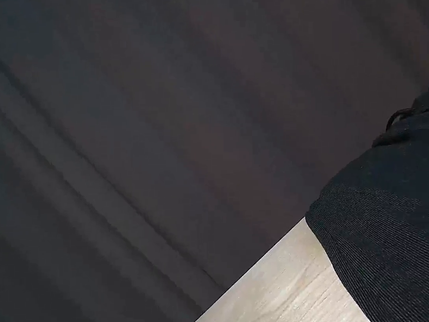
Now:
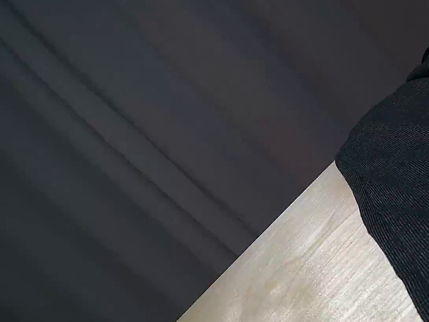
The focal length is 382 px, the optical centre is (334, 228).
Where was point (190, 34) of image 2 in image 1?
[163, 88]
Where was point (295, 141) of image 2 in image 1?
[262, 195]
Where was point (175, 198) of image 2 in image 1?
[138, 247]
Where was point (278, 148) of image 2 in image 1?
[245, 201]
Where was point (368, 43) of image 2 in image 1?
[334, 105]
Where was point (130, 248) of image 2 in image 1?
[89, 298]
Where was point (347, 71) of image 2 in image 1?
[314, 130]
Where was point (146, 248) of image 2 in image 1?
[105, 298]
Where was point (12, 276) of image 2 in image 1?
out of view
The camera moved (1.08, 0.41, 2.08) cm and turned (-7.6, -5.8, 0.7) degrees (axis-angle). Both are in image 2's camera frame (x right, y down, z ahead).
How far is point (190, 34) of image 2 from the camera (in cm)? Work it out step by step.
In image 1: (163, 88)
Lens distortion: too large to triangulate
Depth ~ 99.0 cm
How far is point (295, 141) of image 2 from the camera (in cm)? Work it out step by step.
In image 1: (262, 195)
Lens distortion: small
Without the rotation = (262, 195) rotated by (7.6, 5.8, -0.7) degrees = (300, 145)
Disparity in x = 300 - 295 = 5 px, too small to triangulate
Depth ~ 111.7 cm
